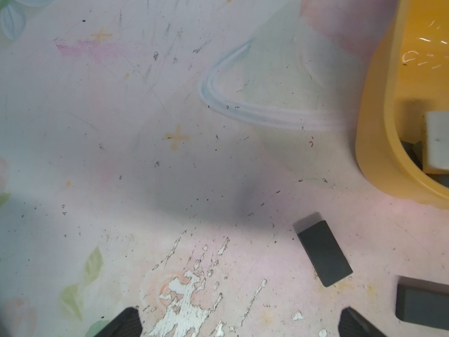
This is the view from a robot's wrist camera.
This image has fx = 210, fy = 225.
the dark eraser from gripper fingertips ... 102 mm
